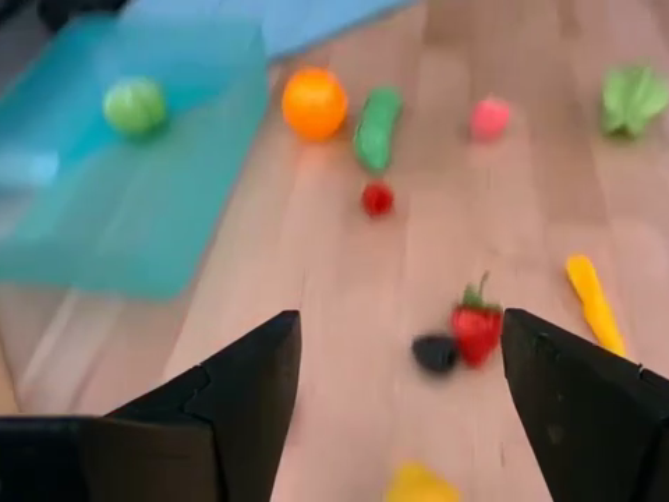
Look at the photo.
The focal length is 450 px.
So how far is the point at x=659, y=194 from the strawberry located at x=473, y=328? 20.4 centimeters
What's the straight distance from the point at x=272, y=42 over to the point at x=135, y=320? 33.8 centimeters
How far back from the lens is the strawberry located at x=473, y=328? 25.4 centimeters
What's the depth of the point at x=70, y=200 in this frame? 37.8 centimeters
Could you estimate how far the point at x=659, y=194 is from the camera? 33.0 centimeters
The point at x=197, y=373 and the point at x=272, y=42: which one is nearer to the camera? the point at x=197, y=373
What's the camera depth reading for the point at x=533, y=261? 30.6 centimeters
Depth estimate for the point at x=135, y=320, please. 30.6 centimeters
